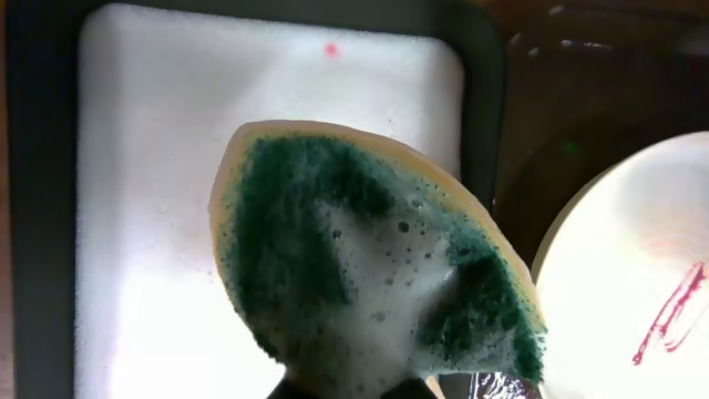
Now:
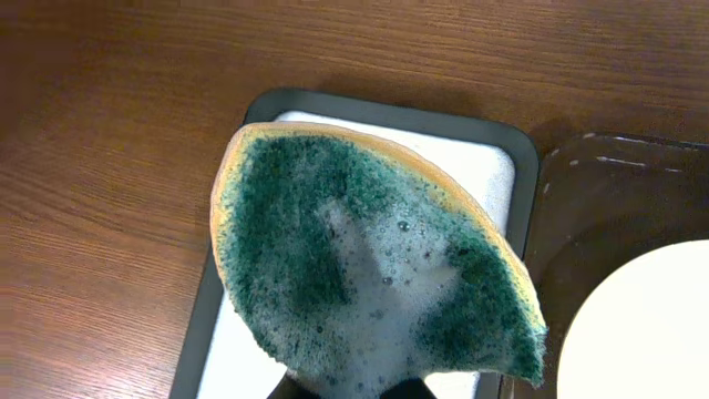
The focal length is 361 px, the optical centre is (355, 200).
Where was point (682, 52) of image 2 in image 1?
out of view
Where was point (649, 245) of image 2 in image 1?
[614, 148]
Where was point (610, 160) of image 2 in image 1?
[575, 43]
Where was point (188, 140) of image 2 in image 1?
out of view
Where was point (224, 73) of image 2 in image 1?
out of view
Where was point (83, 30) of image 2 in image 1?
out of view
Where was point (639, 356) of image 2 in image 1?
[603, 273]
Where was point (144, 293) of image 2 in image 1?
out of view
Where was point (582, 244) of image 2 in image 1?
[544, 158]
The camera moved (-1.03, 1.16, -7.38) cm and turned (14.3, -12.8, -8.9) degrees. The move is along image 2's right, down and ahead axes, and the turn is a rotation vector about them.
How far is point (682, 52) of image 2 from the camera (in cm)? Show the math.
Match in image 1: out of view, so can't triangulate
Estimated depth ≈ 25.0 cm
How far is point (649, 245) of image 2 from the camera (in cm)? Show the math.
Match in image 1: (614, 148)
Lens distortion: small
With the camera's turn undone = (614, 148) rotated by (-14.3, 12.8, 8.9) degrees = (765, 295)
Shift in x = 765 - 649 = 116 px
Pixels from centre = 765 - 355 = 410 px
Depth = (focal length * move right - pixels from centre * move ahead) / shift = (361 * (-1.03) - 410 * (-7.38)) / 116 = (-371.83 - (-3025.8)) / 116 = 2653.97 / 116 = 22.9 cm
